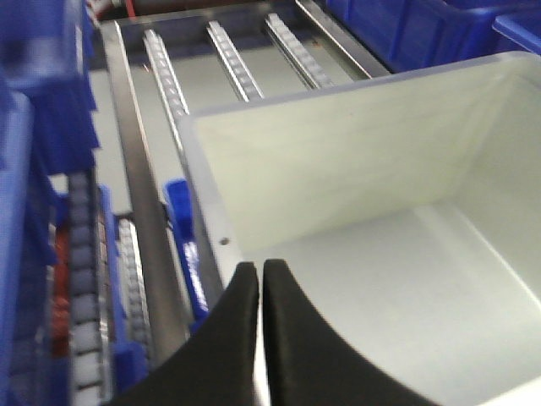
**Question:** Distance from camera: which is greater, the bin near (338, 169) or point (204, 44)?
**Answer:** point (204, 44)

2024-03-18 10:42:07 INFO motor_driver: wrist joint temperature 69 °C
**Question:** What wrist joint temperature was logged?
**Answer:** The logged wrist joint temperature was 69 °C.

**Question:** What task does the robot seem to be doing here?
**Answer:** It seems to be working at a pale bin, perhaps to pick or place items, though no item is seen being moved.

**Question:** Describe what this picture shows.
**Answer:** A pale, off-white open bin that looks empty sits beside metal rails and rollers, with blue plastic containers around it and a dark pointed gripper part in front.

**Question:** please estimate depth for point (377, 96)
Report lengths in cm.
**Answer:** 41.3

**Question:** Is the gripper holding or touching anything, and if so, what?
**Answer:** Nothing that can be seen

